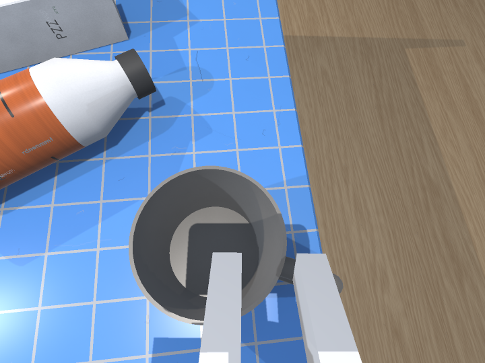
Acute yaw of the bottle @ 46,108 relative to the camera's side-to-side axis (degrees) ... 33
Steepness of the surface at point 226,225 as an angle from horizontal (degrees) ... 0
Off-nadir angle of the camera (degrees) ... 19
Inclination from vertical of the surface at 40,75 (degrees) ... 85
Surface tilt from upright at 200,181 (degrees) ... 5
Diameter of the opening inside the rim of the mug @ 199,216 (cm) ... 6.8
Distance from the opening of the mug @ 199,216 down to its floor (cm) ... 5.4
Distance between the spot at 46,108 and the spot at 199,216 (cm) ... 10.6
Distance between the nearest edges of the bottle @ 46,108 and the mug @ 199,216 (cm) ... 6.9
